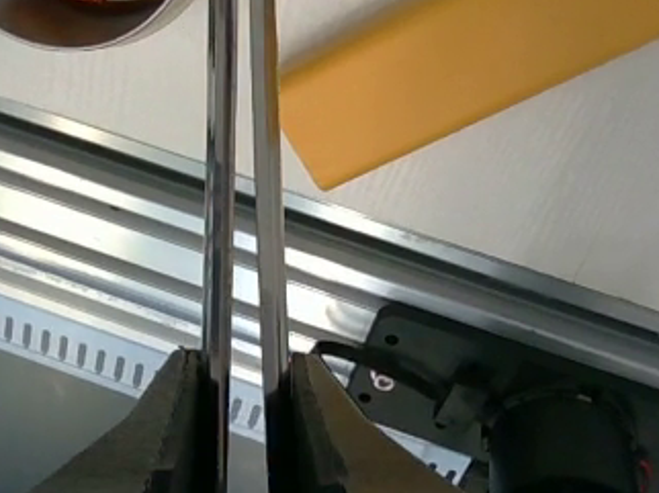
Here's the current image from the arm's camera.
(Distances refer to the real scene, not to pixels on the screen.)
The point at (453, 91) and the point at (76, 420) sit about 30 cm from each other.
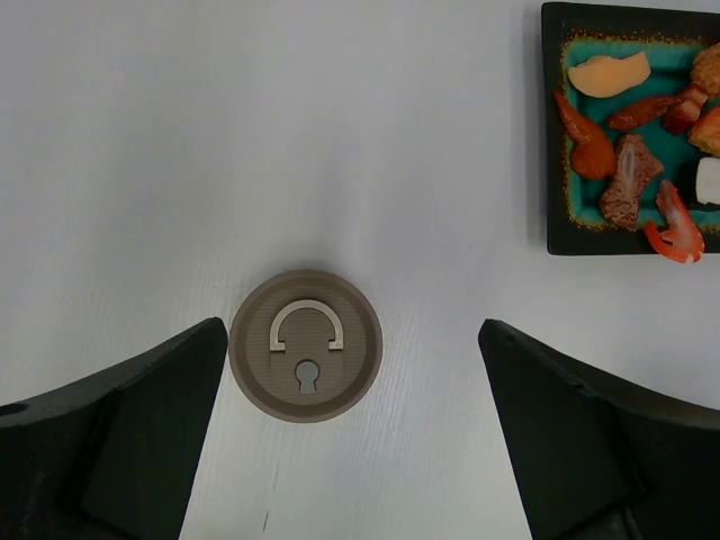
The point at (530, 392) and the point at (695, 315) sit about 38 cm from each other.
